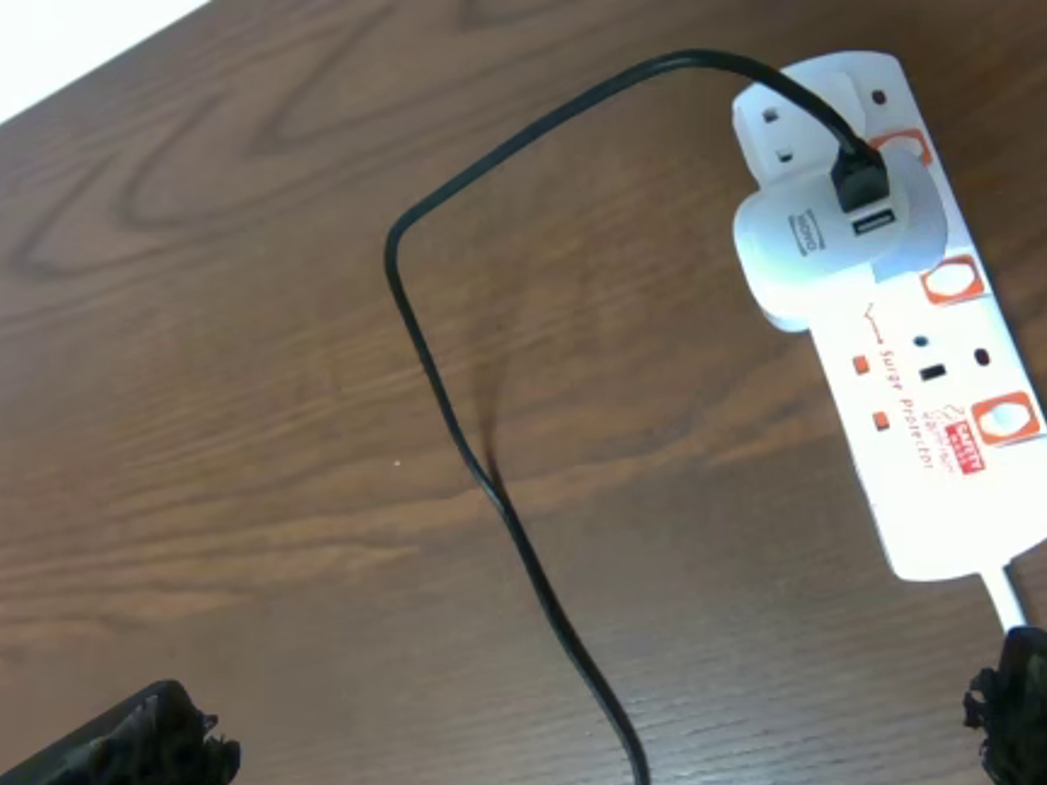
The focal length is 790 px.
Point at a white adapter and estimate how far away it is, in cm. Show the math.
Position in the image: (868, 277)
Opposite edges: (827, 377), (997, 306)
Size in pixels = √((997 - 827)² + (377 - 306)²) = 184 px
Real size ≈ 6.5 cm
Distance from the camera = focal length · real size / size in pixels = 790 · 6.5 / 184 = 27.9 cm
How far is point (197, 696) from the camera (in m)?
0.405
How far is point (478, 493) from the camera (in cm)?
36.4
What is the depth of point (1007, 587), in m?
0.282
